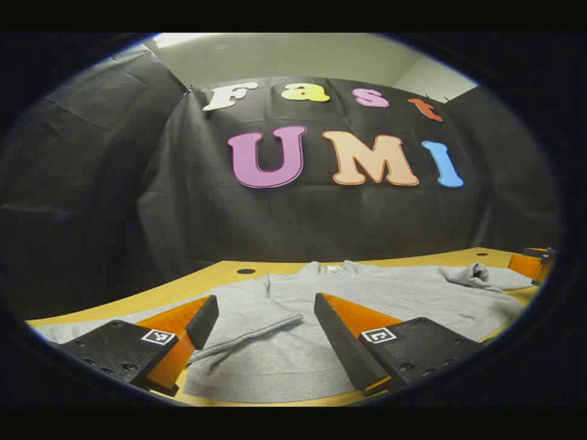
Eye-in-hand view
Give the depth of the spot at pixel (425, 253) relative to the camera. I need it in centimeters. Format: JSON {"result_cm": 63.9}
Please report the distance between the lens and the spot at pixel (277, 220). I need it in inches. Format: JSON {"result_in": 27.5}
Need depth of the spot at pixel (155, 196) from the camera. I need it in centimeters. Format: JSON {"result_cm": 66.2}
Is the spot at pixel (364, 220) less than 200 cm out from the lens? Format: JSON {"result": true}
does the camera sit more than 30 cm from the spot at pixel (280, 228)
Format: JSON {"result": true}
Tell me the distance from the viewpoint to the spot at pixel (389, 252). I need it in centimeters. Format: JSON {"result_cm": 68.4}
